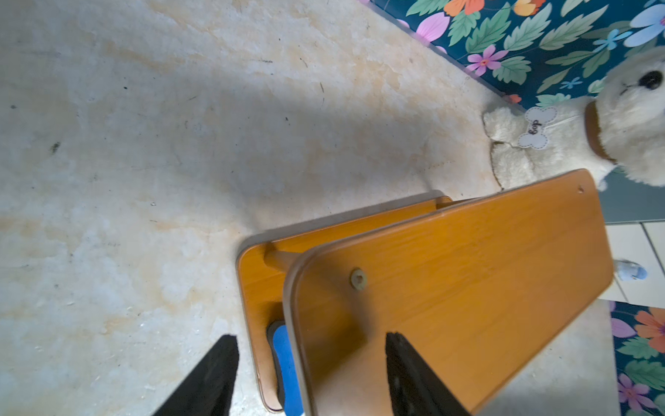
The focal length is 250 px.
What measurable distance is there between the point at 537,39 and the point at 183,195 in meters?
0.541

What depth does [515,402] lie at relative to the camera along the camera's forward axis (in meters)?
0.386

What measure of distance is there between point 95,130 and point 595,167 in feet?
1.821

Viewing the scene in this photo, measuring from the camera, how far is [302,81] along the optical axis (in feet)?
0.891

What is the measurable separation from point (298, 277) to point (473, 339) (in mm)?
99

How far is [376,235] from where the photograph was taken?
107mm

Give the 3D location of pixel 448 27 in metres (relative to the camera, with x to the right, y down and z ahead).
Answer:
(0.179, -0.262, 0.395)

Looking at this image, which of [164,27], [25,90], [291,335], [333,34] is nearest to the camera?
[291,335]

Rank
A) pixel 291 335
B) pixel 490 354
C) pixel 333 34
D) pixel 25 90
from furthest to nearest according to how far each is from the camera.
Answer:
pixel 333 34 > pixel 25 90 > pixel 490 354 > pixel 291 335

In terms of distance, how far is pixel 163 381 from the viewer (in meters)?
0.180

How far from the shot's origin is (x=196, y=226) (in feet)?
0.665

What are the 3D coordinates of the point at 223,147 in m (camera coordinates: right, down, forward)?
(-0.101, -0.052, 0.222)

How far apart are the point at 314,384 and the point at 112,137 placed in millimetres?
220

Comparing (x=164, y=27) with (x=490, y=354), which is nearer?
(x=490, y=354)

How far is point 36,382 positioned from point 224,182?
0.569ft

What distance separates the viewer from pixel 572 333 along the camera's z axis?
1.629 feet

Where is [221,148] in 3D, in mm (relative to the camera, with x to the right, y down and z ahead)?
(-102, -51, 221)

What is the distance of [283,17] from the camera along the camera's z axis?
0.270 m

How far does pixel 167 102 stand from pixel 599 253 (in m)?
0.383

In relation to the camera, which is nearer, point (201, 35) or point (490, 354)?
point (490, 354)

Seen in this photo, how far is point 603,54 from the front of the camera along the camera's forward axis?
0.420 meters

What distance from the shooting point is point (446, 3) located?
1.185ft

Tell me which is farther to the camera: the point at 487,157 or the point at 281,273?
the point at 487,157
